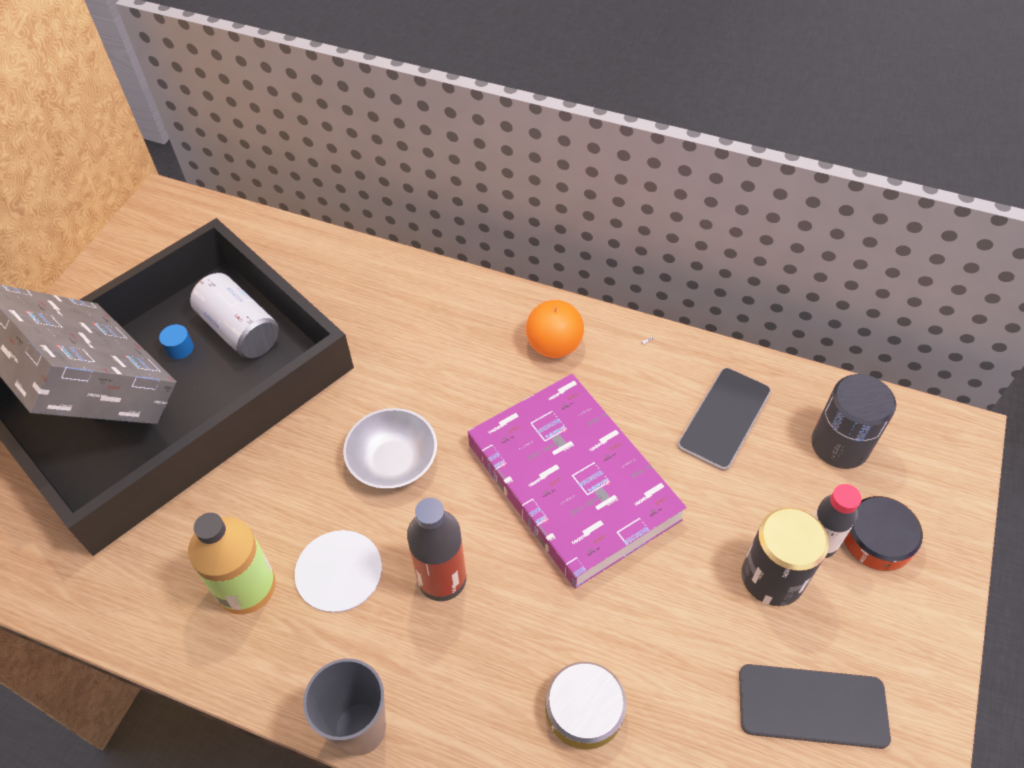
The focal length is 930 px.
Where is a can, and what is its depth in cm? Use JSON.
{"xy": [853, 421], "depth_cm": 108.8}
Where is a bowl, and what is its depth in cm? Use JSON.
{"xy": [390, 448], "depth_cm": 119.4}
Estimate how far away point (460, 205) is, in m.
1.41
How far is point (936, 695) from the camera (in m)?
1.01
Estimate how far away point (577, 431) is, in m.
1.17
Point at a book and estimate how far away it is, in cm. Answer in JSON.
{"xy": [575, 479], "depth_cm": 113.0}
